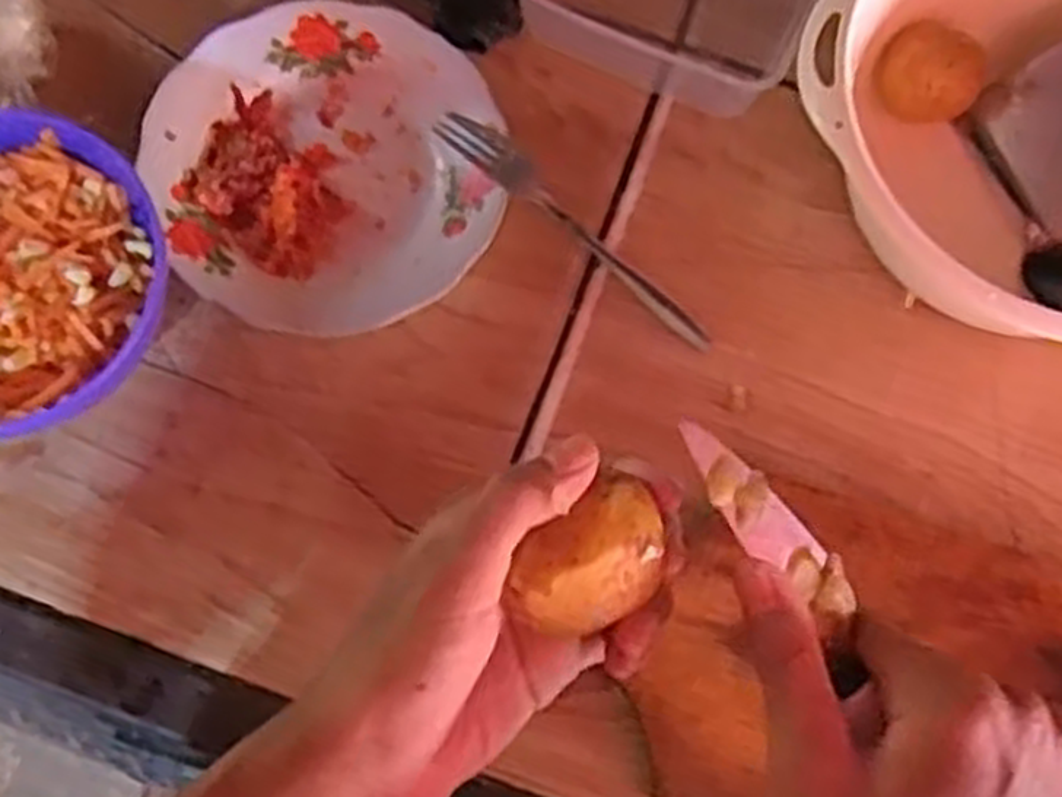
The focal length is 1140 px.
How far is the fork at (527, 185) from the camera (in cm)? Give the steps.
Edge pixels: (440, 116), (709, 340)
True size ≈ 18.3 cm
Apparent size = √((709 − 440)² + (340 − 116)²) = 350 px
Depth = focal length × true size / apparent size = 1140 × 18.3 / 350 = 59.6 cm
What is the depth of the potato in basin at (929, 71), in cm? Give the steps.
Edge pixels: (872, 72), (985, 72)
True size ≈ 6.1 cm
Apparent size = 985 − 872 = 113 px
Depth = focal length × true size / apparent size = 1140 × 6.1 / 113 = 61.5 cm
